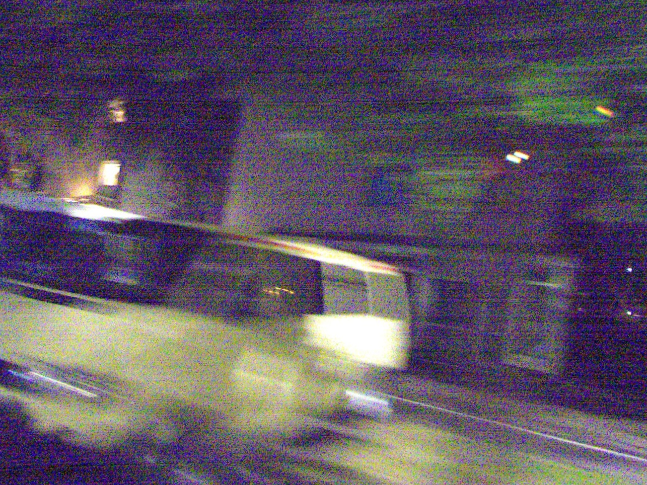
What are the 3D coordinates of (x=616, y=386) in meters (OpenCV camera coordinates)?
(8.25, 3.96, 14.61)

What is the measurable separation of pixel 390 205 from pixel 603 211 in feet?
40.2

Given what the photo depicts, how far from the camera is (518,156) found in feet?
10.0

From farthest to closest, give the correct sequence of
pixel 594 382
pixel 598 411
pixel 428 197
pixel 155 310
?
pixel 594 382 > pixel 598 411 > pixel 428 197 > pixel 155 310

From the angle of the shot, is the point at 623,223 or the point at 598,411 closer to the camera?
the point at 623,223

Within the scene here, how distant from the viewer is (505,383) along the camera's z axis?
10.1 feet

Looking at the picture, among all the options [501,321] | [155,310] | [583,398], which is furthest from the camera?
[583,398]

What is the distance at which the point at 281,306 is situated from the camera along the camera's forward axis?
3859mm

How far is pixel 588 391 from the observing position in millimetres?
12394

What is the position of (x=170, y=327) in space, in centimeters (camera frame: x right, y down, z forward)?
(-87, 46, 274)

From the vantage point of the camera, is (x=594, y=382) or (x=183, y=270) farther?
(x=594, y=382)

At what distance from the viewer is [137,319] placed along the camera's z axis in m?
2.66

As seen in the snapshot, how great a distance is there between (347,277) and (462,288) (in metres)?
9.94

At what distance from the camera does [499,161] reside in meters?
3.23

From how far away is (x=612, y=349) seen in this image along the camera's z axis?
2010 cm

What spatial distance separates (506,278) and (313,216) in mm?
13257

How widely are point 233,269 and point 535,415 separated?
20.4 ft

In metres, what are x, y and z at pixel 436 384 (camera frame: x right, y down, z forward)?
(2.19, 2.68, 9.81)

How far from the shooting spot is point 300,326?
4.14 metres

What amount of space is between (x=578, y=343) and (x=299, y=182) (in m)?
13.2

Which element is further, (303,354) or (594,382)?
(594,382)

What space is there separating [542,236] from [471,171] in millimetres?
10909

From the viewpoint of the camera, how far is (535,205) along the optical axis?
3213 mm
